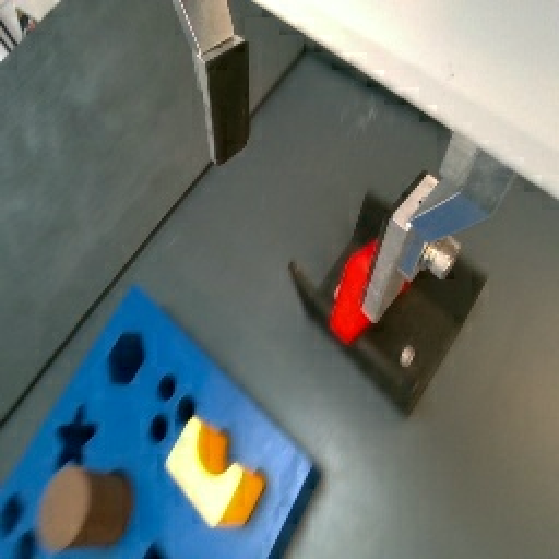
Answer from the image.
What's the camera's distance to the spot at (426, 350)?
297 mm
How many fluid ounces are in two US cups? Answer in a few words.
16 fluid ounces
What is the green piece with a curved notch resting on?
The piece with the curved notch is yellow-orange, not green, and it is resting on the blue board.
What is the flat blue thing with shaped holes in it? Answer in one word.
Board
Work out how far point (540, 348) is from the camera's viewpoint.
280 mm
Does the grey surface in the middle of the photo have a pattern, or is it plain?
It is mostly plain grey, with a few faint scuffs.
